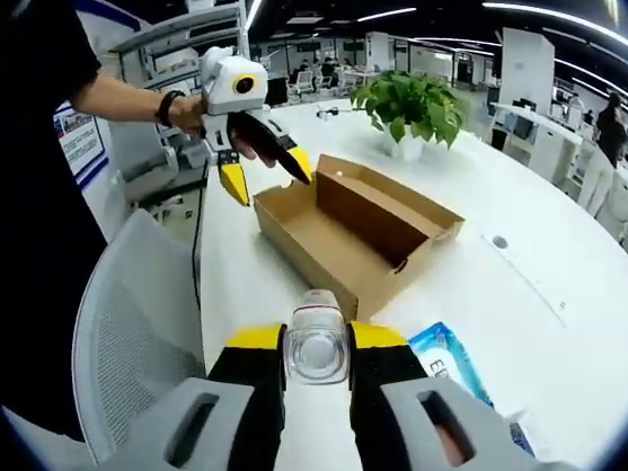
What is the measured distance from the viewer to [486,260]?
1.234 feet

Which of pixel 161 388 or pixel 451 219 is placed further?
pixel 451 219

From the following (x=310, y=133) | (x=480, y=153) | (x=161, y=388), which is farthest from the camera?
(x=310, y=133)

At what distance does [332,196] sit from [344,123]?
2.544 feet

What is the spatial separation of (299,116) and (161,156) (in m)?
1.329

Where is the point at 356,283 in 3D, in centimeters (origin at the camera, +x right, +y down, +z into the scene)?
(6.9, 7.9, 37.9)

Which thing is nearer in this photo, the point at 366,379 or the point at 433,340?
the point at 366,379

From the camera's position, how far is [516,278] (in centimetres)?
32.9

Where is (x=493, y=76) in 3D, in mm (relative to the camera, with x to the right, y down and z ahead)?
(4009, -3464, 3220)

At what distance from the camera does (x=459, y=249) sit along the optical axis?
410mm

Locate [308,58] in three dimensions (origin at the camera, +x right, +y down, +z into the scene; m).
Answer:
(-0.162, -4.555, 4.879)

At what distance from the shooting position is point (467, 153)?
0.758m

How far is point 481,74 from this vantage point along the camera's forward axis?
3.481 m

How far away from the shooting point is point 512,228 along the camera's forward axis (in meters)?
0.430

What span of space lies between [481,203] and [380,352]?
61.4 cm

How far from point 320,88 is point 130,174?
4.861 meters

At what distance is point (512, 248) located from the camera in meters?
0.386

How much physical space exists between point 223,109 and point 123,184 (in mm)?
2165

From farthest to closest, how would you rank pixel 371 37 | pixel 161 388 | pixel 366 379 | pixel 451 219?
1. pixel 371 37
2. pixel 451 219
3. pixel 161 388
4. pixel 366 379

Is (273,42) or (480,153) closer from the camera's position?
(480,153)

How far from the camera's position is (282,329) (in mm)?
101

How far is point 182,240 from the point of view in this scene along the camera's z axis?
167.6 centimetres

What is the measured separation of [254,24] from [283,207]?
20.299ft
